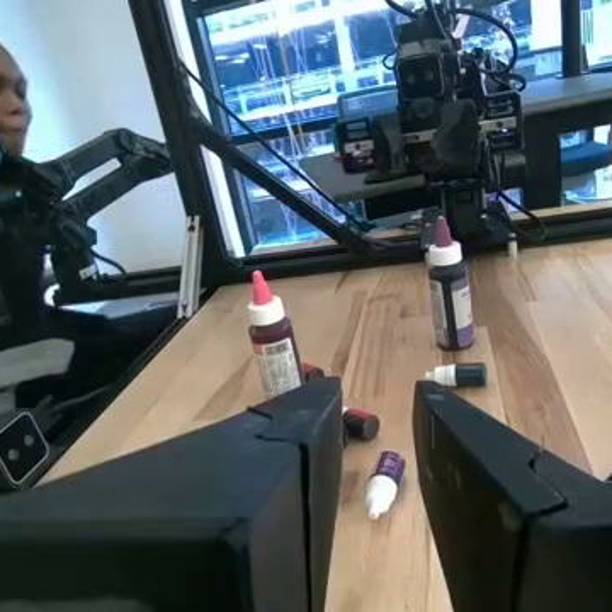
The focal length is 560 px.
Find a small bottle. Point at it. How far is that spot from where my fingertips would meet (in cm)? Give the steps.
Where the fingertips would meet: pixel (387, 403), depth ~ 10.9 cm
Small bottle: pixel (271, 323), depth ~ 42.3 cm
Forward = object depth - fingertip depth = 42.3 - 10.9 = 31.4 cm
Right of the fingertips ~ -5.8 cm
Down from the fingertips ~ -0.8 cm
Straight-line distance = sqrt(forward**2 + right**2 + down**2) = sqrt(31.4**2 + (-5.8)**2 + (-0.8)**2) = 31.9 cm
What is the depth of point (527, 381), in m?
0.430
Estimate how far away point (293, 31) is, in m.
3.233
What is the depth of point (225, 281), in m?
0.799
